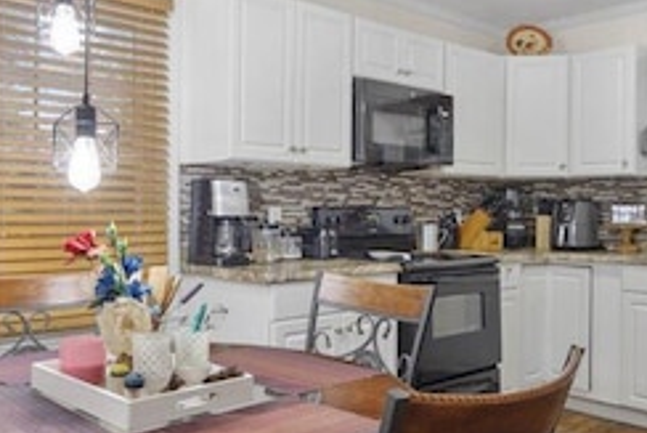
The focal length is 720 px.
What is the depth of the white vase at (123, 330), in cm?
143.4
